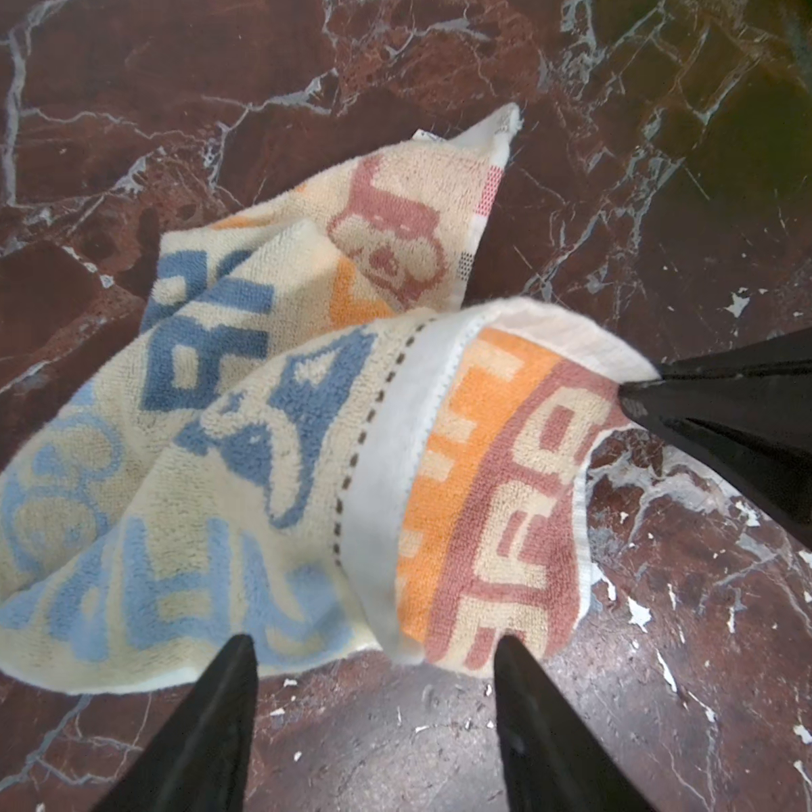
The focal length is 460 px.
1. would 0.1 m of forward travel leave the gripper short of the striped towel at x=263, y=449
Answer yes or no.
no
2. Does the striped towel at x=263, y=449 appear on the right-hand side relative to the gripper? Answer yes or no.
no
